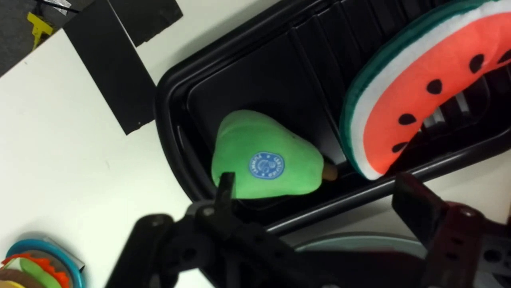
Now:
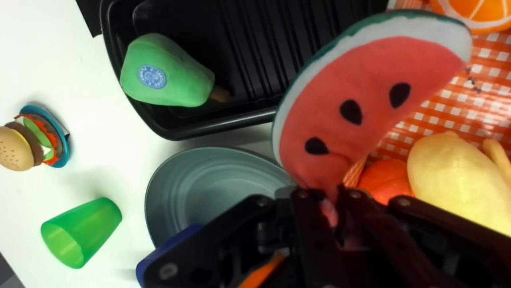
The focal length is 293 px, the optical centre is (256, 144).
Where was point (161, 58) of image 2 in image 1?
[277, 139]
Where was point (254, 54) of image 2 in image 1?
hidden
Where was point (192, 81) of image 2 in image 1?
[310, 161]
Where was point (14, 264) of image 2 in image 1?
out of view
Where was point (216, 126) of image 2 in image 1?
[327, 211]
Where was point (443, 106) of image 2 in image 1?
out of view
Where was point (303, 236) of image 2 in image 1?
on the gripper
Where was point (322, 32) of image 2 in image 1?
hidden
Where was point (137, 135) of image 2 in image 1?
hidden
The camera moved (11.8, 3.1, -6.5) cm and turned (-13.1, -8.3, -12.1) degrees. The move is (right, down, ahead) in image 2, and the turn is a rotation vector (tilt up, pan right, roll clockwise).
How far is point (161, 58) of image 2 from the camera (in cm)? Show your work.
Same point in image 1: (277, 139)
Lens distortion: small
With the camera's turn undone = (277, 139) rotated by (13.1, 8.3, 12.1) degrees = (329, 80)
Parallax in x = 329 - 161 = 168 px
Pixels from centre = 329 - 256 = 73 px
Depth = (focal length * move right - pixels from centre * move ahead) / parallax = (293 * 11.8 - 73 * (-6.5)) / 168 = (3457.4 - (-474.5)) / 168 = 3931.9 / 168 = 23.4 cm
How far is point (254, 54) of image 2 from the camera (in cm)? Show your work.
Same point in image 1: hidden, so can't triangulate
Depth: about 26.9 cm
